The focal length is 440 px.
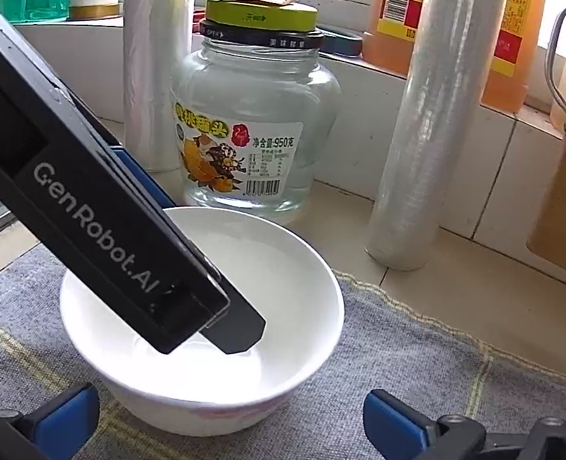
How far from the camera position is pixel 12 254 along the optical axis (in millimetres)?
246

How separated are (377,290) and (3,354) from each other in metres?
0.21

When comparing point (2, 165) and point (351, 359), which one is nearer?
point (2, 165)

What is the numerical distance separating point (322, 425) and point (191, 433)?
0.193 ft

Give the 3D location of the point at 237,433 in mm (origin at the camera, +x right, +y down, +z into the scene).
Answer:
(-18, 83, 169)

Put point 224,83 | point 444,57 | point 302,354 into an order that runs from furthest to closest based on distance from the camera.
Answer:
point 224,83
point 444,57
point 302,354

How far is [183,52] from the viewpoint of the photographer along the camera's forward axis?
0.32m

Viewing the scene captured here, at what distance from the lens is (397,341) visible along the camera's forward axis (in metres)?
0.23

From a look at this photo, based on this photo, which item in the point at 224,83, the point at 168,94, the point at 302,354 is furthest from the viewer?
the point at 168,94

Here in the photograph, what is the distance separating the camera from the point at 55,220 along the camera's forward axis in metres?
0.08

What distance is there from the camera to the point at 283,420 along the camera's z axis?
0.18 meters

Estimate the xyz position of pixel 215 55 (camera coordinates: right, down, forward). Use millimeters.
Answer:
(-39, -109, 261)

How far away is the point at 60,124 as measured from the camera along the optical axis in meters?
0.07

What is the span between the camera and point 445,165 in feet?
0.84

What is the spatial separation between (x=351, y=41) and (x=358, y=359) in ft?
0.82

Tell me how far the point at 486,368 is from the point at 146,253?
0.21 meters

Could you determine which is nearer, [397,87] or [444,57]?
[444,57]

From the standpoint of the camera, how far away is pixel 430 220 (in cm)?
27.8

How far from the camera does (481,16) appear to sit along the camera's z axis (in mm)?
207

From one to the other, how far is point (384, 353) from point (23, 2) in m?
0.58

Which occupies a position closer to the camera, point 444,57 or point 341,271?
point 444,57

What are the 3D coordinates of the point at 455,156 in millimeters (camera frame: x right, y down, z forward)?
(104, -46, 255)

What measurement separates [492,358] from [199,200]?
0.21 meters
